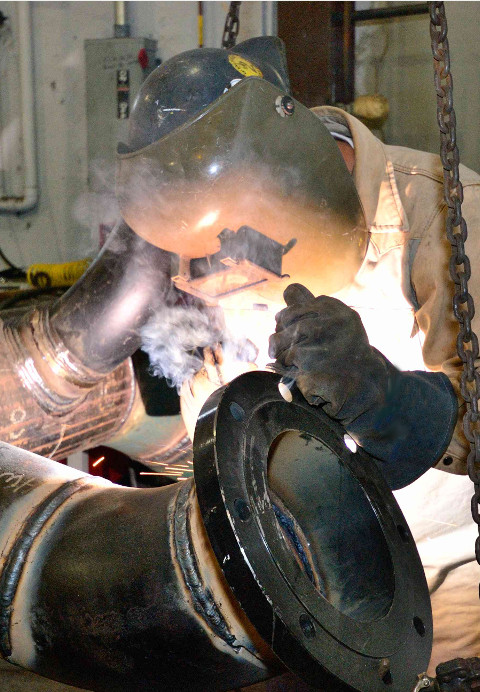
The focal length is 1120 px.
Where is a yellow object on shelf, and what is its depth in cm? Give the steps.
Pixel: (56, 274)
Opposite edges: (27, 279), (87, 267)
Span in pixels = √((87 - 27)² + (279 - 267)²) = 61 px
Actual span ≈ 15.3 cm
Depth = focal length × actual span / span in pixels = 1120 × 15.3 / 61 = 280.9 cm
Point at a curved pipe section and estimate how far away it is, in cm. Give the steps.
Pixel: (112, 300)
Opposite edges: (78, 358), (146, 242)
Span in pixels = √((146 - 78)² + (358 - 242)²) = 134 px
Actual span ≈ 21.6 cm
Depth = focal length × actual span / span in pixels = 1120 × 21.6 / 134 = 180.5 cm
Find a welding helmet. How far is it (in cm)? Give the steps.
Pixel: (239, 177)
Opposite edges: (159, 67), (327, 293)
Span in pixels = √((327 - 159)² + (293 - 67)²) = 282 px
Actual span ≈ 36.7 cm
Depth = focal length × actual span / span in pixels = 1120 × 36.7 / 282 = 145.8 cm
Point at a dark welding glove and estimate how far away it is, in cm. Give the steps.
Pixel: (363, 386)
Opposite edges: (283, 310), (439, 456)
Span in pixels = √((439 - 283)² + (456 - 310)²) = 214 px
Actual span ≈ 25.5 cm
Depth = focal length × actual span / span in pixels = 1120 × 25.5 / 214 = 133.5 cm
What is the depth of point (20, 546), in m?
1.237
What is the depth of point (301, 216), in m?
1.466
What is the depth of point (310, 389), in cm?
129.5
